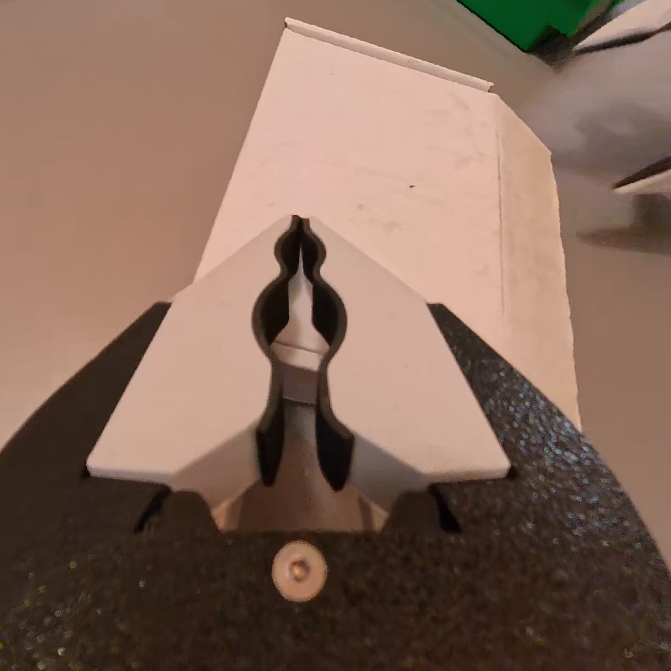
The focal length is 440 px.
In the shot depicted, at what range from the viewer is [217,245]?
13.8 centimetres

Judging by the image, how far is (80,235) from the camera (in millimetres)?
180

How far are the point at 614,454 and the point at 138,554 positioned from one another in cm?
21.9

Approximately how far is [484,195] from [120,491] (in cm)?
16.7

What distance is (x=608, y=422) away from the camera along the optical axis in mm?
221

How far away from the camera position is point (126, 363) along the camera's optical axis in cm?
8.1

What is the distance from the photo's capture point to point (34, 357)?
0.162 m

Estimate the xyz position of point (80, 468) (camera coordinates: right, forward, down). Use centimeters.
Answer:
(-3.8, 6.6, 1.9)

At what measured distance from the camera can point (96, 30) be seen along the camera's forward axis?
21.6 cm

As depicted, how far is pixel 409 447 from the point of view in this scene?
7.2 cm

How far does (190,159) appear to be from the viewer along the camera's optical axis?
20.7 cm

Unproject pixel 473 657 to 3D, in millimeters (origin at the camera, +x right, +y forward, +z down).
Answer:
(13, 51, 31)

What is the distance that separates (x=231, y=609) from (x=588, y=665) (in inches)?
1.41

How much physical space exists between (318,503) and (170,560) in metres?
0.127

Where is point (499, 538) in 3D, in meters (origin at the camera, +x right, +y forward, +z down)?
(0.021, 0.063, 0.025)

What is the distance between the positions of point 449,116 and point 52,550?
20.0 centimetres

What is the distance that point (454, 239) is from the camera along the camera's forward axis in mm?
166

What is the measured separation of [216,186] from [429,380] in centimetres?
16.6
